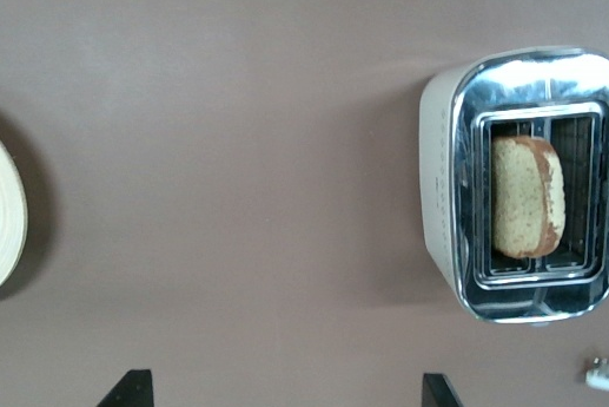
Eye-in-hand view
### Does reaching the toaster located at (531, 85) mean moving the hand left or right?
Right

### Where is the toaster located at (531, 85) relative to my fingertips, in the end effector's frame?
Right 18.8 centimetres, up 14.3 centimetres and forward 23.2 centimetres

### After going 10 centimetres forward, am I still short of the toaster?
Yep

